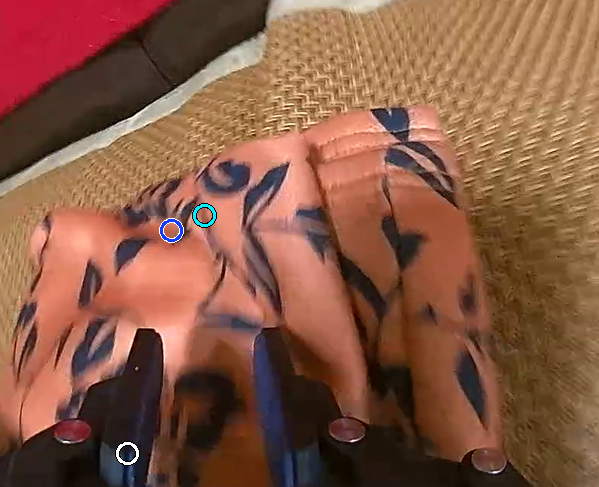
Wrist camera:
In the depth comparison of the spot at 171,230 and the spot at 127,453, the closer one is the spot at 127,453.
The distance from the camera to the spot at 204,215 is 16.9 centimeters.
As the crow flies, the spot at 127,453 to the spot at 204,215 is 10.6 centimeters.
